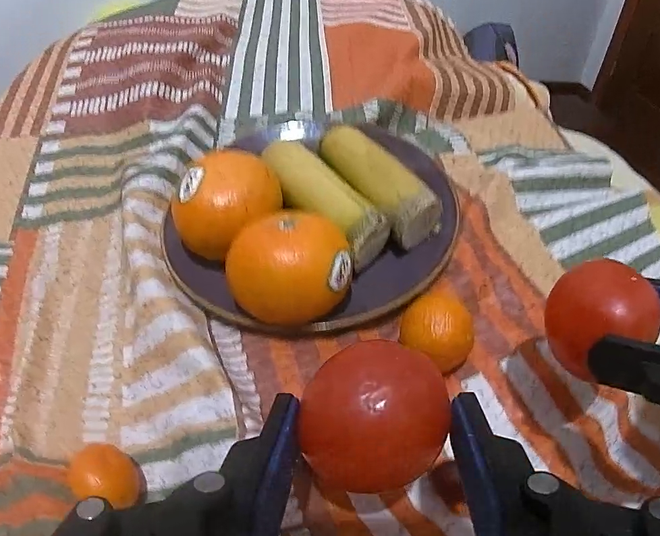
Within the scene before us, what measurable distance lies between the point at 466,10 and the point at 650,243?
1462 millimetres

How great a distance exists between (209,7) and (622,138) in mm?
2067

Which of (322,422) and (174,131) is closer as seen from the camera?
(322,422)

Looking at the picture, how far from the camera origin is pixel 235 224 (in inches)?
8.74

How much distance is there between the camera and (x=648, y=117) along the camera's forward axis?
1475 millimetres

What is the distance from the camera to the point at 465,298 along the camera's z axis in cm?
21.9

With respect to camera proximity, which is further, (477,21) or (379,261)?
(477,21)

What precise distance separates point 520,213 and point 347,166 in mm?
125

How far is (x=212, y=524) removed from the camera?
6.7 centimetres

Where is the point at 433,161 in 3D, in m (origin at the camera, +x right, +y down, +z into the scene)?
(0.074, -0.078, 0.288)

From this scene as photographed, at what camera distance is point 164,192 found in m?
0.27

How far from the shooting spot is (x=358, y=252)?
223mm

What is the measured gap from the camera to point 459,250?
23.7 centimetres

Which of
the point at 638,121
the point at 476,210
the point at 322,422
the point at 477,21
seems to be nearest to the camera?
the point at 322,422

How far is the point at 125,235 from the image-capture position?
0.784ft

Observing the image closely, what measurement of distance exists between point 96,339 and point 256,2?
46.2 centimetres

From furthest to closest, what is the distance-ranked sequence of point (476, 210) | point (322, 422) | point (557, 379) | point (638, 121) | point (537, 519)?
point (638, 121) > point (476, 210) > point (557, 379) > point (322, 422) > point (537, 519)

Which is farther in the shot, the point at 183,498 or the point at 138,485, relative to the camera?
the point at 138,485

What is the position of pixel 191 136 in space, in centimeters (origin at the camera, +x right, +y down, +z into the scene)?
(-11.4, -10.7, 31.3)

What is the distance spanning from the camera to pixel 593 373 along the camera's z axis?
0.12 metres

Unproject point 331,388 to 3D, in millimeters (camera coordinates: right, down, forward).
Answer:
(0, 32, 106)

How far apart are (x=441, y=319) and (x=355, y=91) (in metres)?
0.28

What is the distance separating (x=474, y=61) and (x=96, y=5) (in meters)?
1.05
